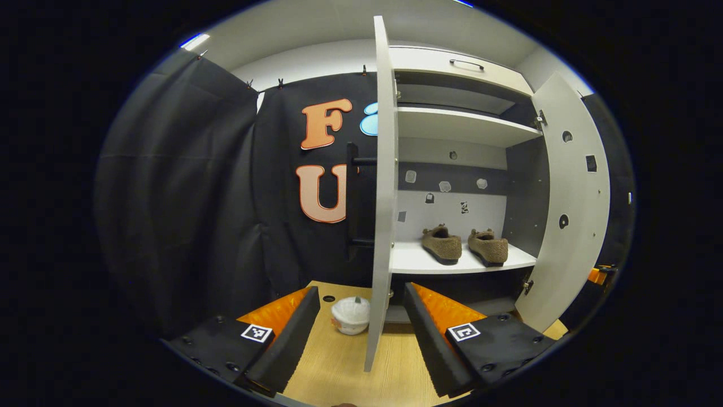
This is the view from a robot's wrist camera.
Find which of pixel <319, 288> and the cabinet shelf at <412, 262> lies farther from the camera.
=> It would be pixel <319, 288>.
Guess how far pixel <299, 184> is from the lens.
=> Roughly 88.5 centimeters from the viewpoint.
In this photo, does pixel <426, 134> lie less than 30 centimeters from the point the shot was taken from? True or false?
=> false
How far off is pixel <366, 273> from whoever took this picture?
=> I'd estimate 88.6 centimeters.
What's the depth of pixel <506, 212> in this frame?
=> Roughly 57.5 centimeters from the viewpoint.
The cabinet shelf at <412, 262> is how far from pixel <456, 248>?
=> Looks like 12.8 centimeters.
